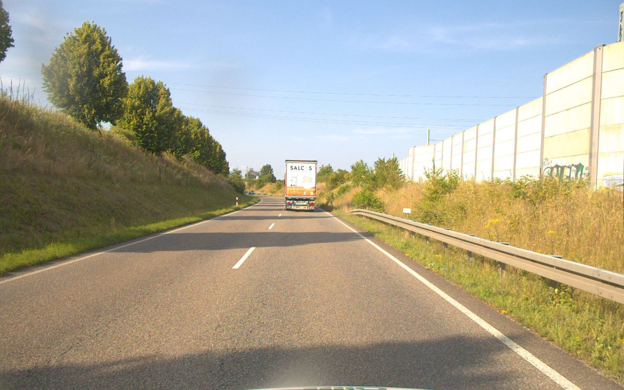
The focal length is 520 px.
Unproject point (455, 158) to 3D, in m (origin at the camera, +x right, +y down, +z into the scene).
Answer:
(14.22, -3.32, 54.09)

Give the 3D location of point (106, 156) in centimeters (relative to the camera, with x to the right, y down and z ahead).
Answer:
(-1271, -200, 3159)

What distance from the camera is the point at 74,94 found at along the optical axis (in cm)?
3690

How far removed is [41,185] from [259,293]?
16098 millimetres

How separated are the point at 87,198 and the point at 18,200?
5.55 m

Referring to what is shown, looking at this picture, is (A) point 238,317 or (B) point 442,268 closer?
(A) point 238,317

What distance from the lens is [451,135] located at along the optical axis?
2189 inches

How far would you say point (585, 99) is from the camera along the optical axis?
859 inches

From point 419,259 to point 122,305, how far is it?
7.23 metres

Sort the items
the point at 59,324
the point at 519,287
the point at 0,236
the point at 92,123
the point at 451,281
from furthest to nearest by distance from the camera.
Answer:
the point at 92,123
the point at 0,236
the point at 451,281
the point at 519,287
the point at 59,324

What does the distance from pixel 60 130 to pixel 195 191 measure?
21.0 metres

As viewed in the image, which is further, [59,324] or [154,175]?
[154,175]

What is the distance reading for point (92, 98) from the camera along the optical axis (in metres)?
37.3

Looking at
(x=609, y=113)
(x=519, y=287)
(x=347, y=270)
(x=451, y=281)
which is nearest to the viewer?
(x=519, y=287)

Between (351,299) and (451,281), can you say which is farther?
(451,281)

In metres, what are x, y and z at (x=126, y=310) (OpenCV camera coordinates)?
(-2.46, 1.46, 6.76)

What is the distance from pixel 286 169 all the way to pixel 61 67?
58.1ft

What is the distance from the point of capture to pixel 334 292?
319 inches

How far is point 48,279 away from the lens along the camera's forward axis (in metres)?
9.10

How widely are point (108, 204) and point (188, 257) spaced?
14.0 metres

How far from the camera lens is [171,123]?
177 ft

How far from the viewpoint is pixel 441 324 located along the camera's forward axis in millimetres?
6353

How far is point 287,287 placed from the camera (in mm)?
8445
